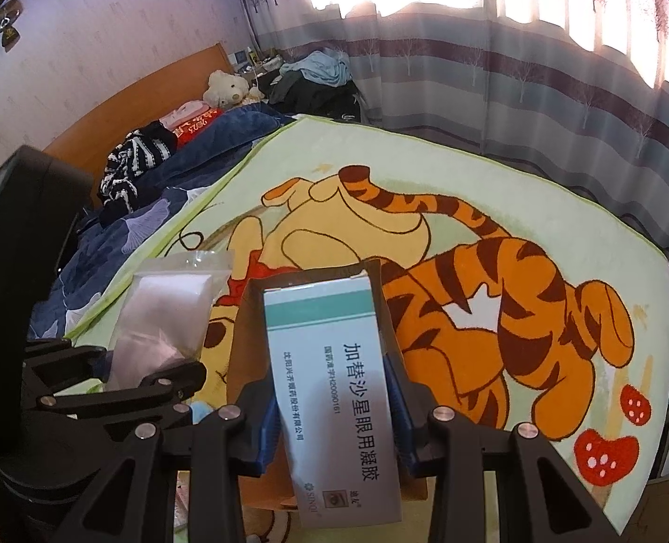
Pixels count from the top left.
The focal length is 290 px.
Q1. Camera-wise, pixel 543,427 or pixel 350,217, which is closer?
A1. pixel 543,427

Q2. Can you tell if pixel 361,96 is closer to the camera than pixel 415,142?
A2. no

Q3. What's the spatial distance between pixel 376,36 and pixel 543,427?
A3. 1311 mm

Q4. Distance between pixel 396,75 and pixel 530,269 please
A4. 965 mm

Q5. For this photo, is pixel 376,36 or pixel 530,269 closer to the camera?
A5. pixel 530,269

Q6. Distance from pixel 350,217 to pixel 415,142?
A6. 367 mm

